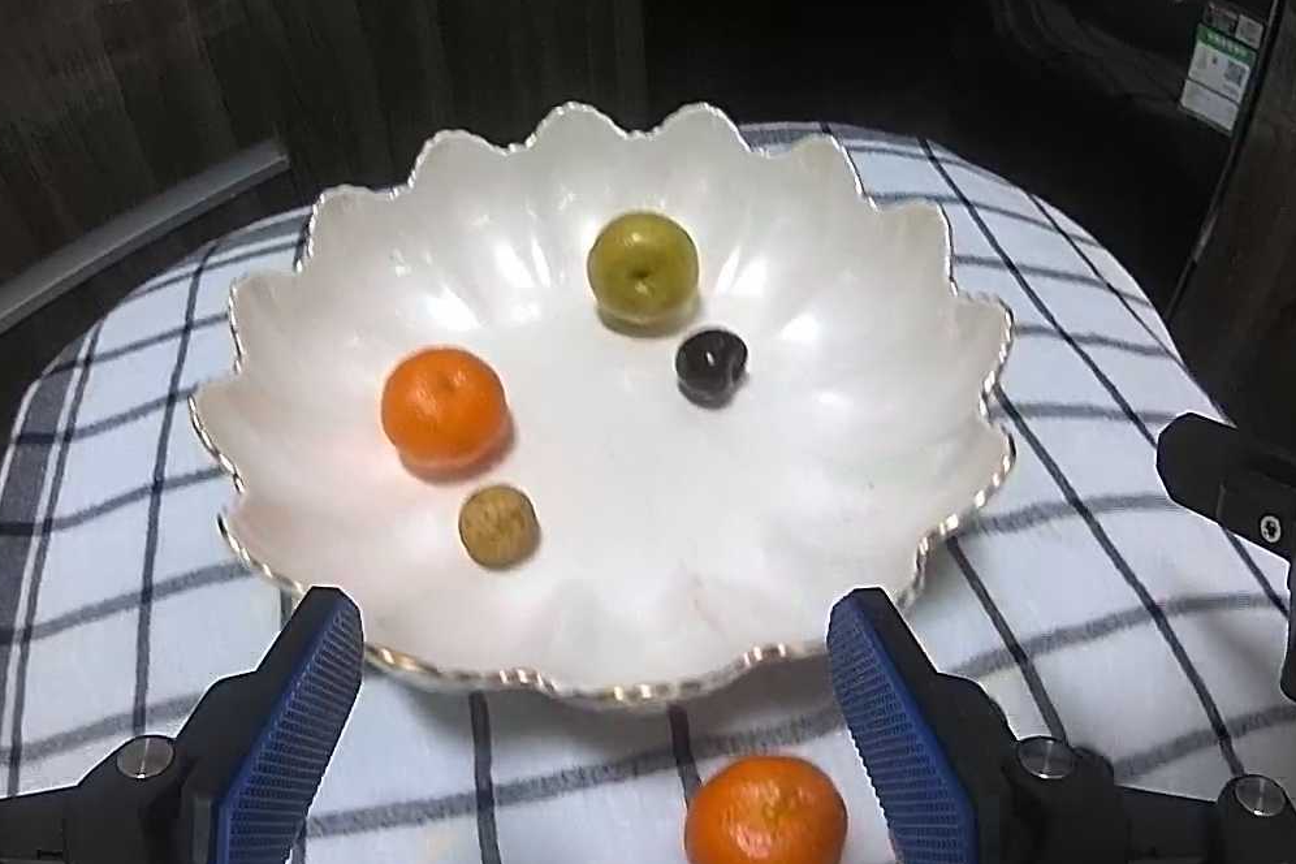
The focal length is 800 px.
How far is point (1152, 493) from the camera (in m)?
0.263
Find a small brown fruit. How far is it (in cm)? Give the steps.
Position in the image: (497, 526)
Opposite edges: (481, 487), (515, 566)
Span in the image = √((515 − 481)² + (566 − 487)²) = 86 px
True span ≈ 2.8 cm
Distance from the camera = focal length × true span / span in the image = 800 × 2.8 / 86 = 26.0 cm
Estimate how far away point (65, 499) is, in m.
0.300
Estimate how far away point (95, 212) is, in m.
0.558
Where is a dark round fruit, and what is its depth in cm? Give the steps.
Position in the image: (712, 367)
Opposite edges: (711, 328), (711, 409)
Span in the image = 409 − 328 = 81 px
True span ≈ 3.1 cm
Distance from the camera = focal length × true span / span in the image = 800 × 3.1 / 81 = 30.6 cm
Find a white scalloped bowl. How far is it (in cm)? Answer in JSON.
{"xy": [735, 536], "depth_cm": 27.0}
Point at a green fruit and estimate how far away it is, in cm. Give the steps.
Position in the image: (640, 270)
Opposite edges: (642, 211), (642, 335)
Span in the image = 335 − 211 = 124 px
True span ≈ 5.2 cm
Distance from the camera = focal length × true span / span in the image = 800 × 5.2 / 124 = 33.5 cm
